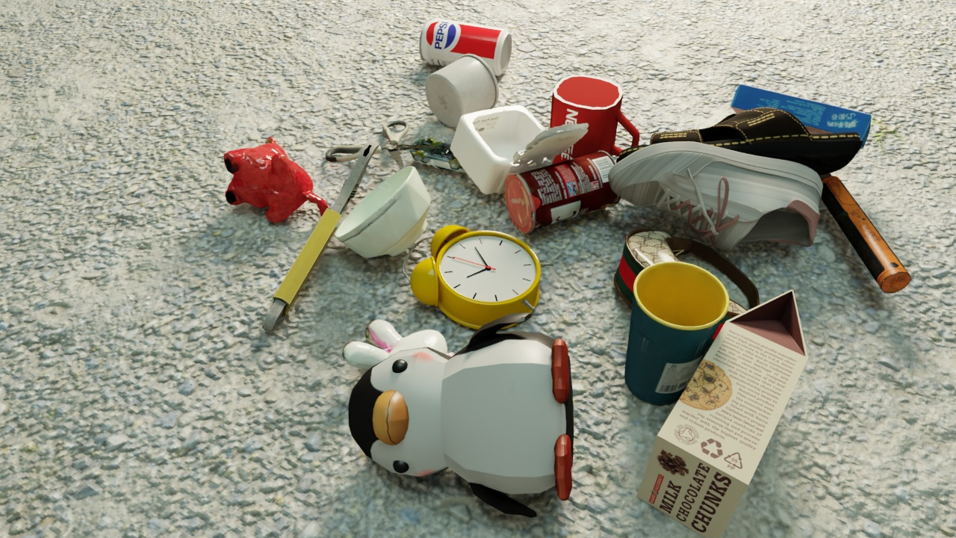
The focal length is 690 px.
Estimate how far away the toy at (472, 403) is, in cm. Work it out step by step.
Edge pixels: (347, 412), (573, 411)
Real size across the view ~ 18.9 cm
Size in pixels = sqrt((573 - 347)**2 + (412 - 411)**2) = 226 px
Depth = focal length * real size / size in pixels = 690 * 18.9 / 226 = 57.7 cm
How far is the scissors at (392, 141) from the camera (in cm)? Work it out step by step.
Edge pixels: (325, 157), (447, 144)
Real size across the view ~ 16.1 cm
Size in pixels = sqrt((447 - 325)**2 + (157 - 144)**2) = 123 px
Depth = focal length * real size / size in pixels = 690 * 16.1 / 123 = 90.3 cm
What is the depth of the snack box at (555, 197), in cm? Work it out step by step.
Edge pixels: (504, 192), (614, 164)
Real size across the view ~ 13.3 cm
Size in pixels = sqrt((614 - 504)**2 + (192 - 164)**2) = 114 px
Depth = focal length * real size / size in pixels = 690 * 13.3 / 114 = 80.5 cm
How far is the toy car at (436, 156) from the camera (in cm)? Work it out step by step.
Edge pixels: (410, 152), (461, 167)
Real size across the view ~ 7.0 cm
Size in pixels = sqrt((461 - 410)**2 + (167 - 152)**2) = 53 px
Depth = focal length * real size / size in pixels = 690 * 7.0 / 53 = 91.1 cm
